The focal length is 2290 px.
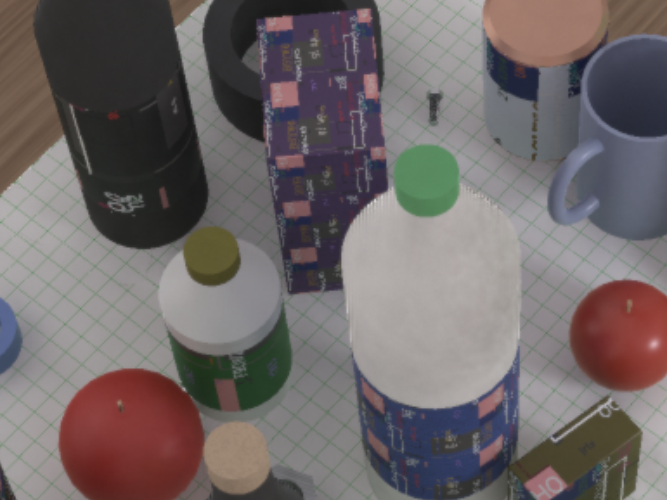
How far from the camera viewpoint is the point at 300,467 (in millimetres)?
1322

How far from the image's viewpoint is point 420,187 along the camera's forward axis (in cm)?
104.7

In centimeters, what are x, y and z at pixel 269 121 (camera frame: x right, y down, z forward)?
(-3.5, -7.0, 126.2)

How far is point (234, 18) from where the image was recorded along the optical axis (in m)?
1.432

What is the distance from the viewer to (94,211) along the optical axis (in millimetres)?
1390

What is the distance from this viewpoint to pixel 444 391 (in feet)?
3.766

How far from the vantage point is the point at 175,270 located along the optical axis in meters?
1.263

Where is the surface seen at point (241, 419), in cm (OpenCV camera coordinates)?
(-5.4, 9.9, 133.6)

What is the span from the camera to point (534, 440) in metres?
1.322

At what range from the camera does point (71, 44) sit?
1.236 m

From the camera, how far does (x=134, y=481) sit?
1261mm
